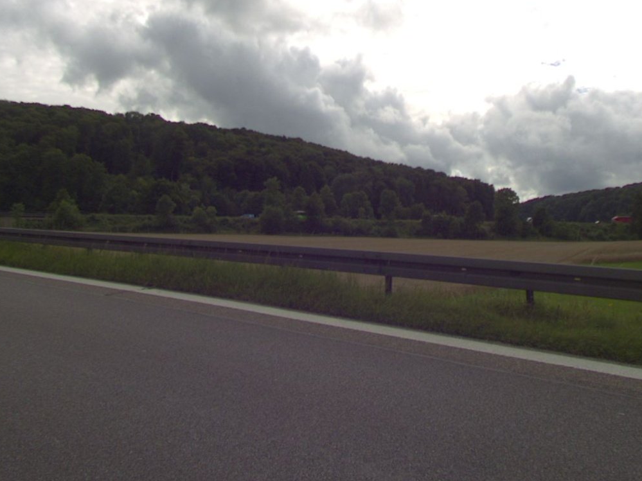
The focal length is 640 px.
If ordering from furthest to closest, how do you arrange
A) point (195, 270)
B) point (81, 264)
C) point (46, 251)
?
point (46, 251) > point (81, 264) > point (195, 270)

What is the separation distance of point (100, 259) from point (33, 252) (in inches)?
111

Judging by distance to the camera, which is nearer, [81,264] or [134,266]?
[134,266]

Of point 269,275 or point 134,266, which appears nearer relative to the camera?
point 269,275

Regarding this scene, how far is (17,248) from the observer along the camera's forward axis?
15.3 m

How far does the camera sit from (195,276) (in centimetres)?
991

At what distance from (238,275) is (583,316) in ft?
108

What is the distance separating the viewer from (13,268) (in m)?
13.9

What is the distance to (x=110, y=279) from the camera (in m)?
11.5

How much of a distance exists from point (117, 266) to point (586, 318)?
3112 cm

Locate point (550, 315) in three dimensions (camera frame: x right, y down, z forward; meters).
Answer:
(13.12, 4.15, 36.71)

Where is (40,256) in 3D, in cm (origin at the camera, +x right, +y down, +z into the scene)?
(-593, 31, 1383)

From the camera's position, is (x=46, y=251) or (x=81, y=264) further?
(x=46, y=251)

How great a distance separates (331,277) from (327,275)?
15 cm

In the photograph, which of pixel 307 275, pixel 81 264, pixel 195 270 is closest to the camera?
pixel 307 275

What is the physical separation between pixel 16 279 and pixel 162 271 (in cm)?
352

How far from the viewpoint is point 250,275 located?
31.3ft

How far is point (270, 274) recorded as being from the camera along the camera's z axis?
30.6 feet

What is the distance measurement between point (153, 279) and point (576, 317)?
30975mm

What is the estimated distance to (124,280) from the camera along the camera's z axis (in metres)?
11.2

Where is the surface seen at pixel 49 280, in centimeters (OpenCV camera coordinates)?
(-487, 68, 1178)

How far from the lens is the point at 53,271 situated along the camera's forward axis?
42.7 feet

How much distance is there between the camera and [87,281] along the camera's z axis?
1151 centimetres
